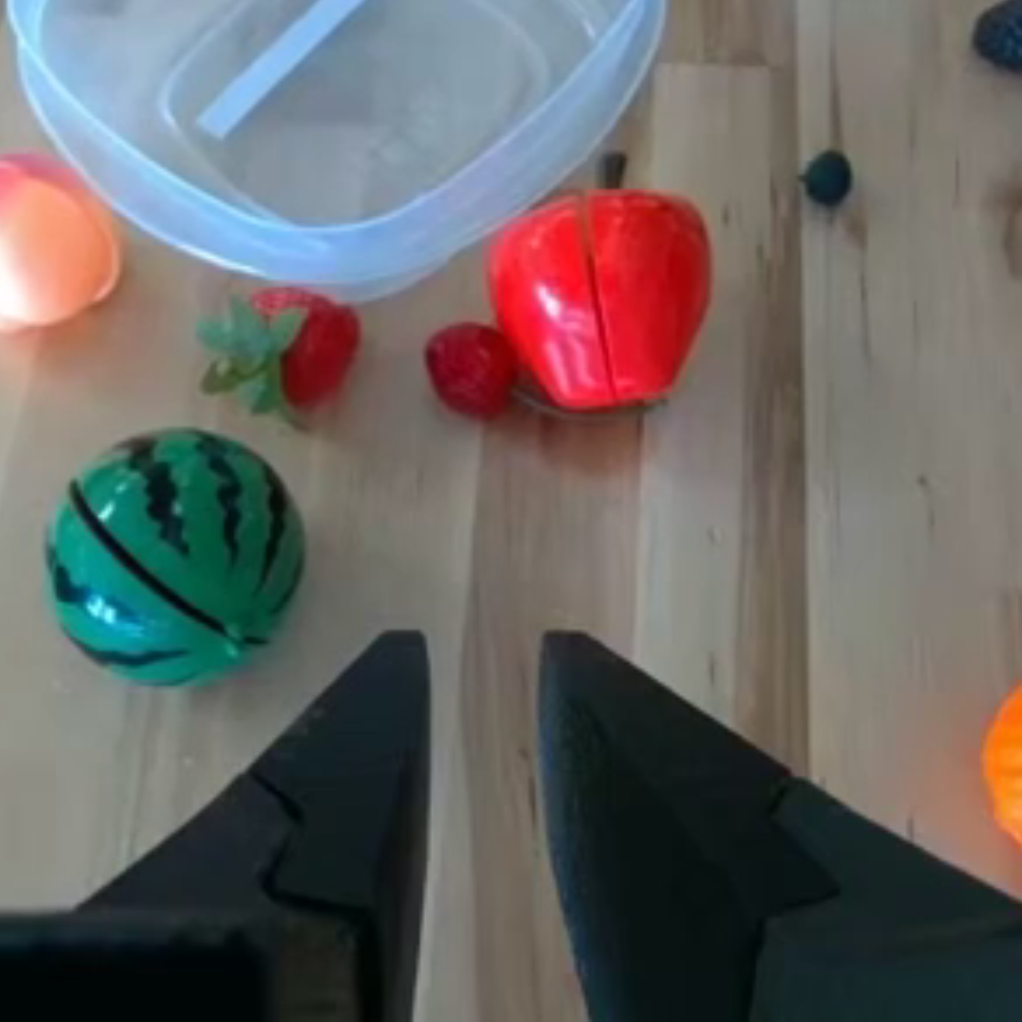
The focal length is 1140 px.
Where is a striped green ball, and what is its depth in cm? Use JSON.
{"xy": [176, 554], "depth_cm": 25.0}
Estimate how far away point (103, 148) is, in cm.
36.1
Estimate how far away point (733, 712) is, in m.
0.283
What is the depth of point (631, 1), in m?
0.365
